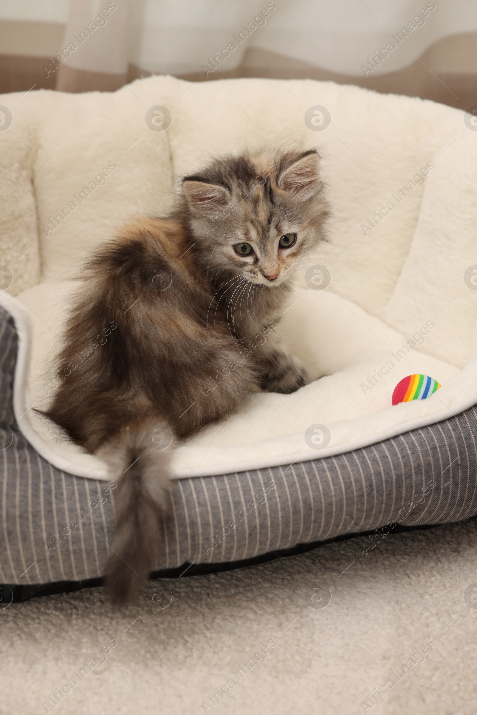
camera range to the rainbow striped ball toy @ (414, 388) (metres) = 0.596
